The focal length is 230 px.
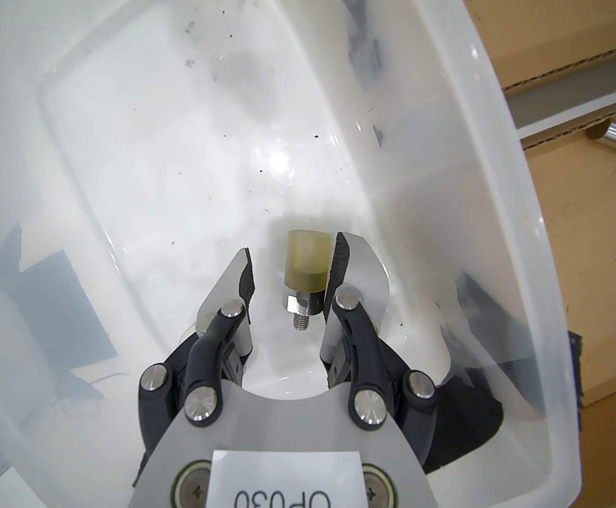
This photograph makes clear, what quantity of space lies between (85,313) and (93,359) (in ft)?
0.139

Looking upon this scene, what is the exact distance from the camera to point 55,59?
0.142 meters

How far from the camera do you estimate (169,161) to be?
0.493 ft

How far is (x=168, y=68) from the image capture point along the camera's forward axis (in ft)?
0.453

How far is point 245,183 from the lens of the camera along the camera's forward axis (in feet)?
0.484

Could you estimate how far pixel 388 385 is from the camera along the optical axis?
65mm

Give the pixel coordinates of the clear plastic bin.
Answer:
(481, 143)

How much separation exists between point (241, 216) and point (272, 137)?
0.053 meters

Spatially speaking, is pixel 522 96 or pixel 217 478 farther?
pixel 522 96

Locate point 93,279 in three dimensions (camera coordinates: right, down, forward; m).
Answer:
(-0.156, 0.022, 0.176)

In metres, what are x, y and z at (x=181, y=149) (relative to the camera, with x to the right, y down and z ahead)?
(-0.074, -0.065, 0.148)

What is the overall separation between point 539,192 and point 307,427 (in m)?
0.181

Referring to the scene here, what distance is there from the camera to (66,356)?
7.75 inches

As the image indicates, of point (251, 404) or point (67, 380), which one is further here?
point (67, 380)

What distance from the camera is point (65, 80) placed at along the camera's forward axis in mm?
147

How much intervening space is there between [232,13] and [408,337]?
22.8 centimetres

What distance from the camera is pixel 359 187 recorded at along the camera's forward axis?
13.9cm

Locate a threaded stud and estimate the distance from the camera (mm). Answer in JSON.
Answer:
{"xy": [304, 264], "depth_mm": 119}

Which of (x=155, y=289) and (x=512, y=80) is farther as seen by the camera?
(x=155, y=289)
